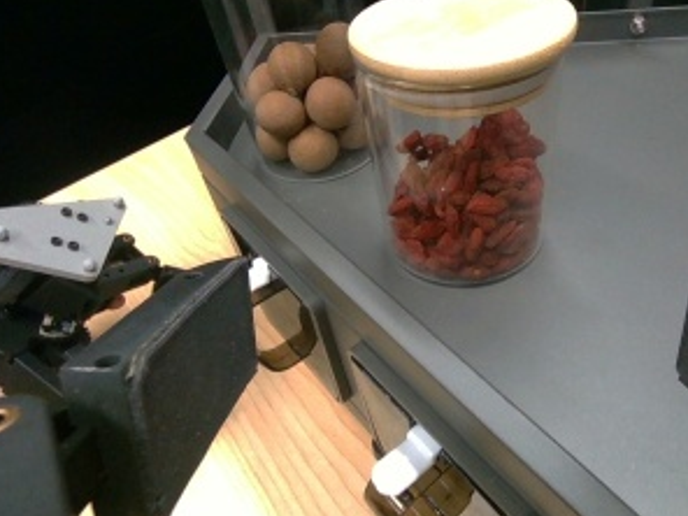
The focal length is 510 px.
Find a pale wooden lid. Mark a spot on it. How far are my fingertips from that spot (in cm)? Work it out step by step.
Where the fingertips would meet: at (462, 275), depth ≈ 11.2 cm
Pale wooden lid: at (468, 33), depth ≈ 14.1 cm
Forward = object depth − fingertip depth = 14.1 − 11.2 = 2.9 cm
Right of the fingertips ≈ 0.4 cm
Down from the fingertips ≈ -6.6 cm
Distance = √(forward² + right² + down²) = √(2.9² + 0.4² + (-6.6)²) = 7.2 cm
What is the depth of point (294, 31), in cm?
19.9
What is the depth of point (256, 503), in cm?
26.7
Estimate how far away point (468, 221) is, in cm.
16.8
